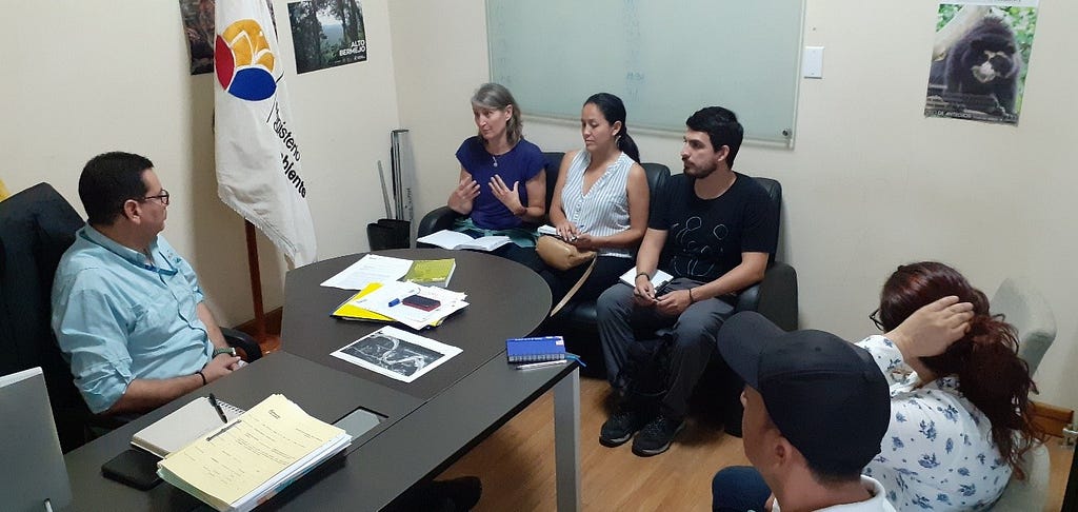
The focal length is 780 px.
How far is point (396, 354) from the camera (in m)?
1.979
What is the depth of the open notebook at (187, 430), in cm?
158.8
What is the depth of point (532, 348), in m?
1.945
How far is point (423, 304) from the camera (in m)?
2.250
